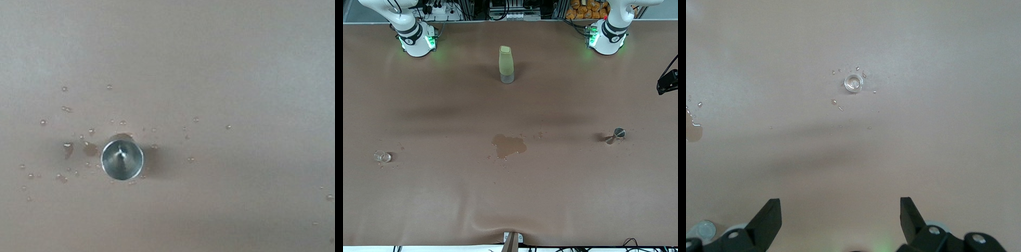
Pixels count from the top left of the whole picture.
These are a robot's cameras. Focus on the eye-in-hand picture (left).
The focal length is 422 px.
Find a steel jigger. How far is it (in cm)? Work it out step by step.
Position in the image: (122, 158)
Endpoints: (100, 161), (143, 157)
Span in the image = √((143 − 100)² + (161 − 157)²) = 43 px
Real span ≈ 4.8 cm
Depth = focal length × real span ÷ span in the image = 422 × 4.8 ÷ 43 = 47.1 cm
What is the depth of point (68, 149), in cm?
59.4
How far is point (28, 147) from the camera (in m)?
0.595
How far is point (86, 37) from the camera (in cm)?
56.8
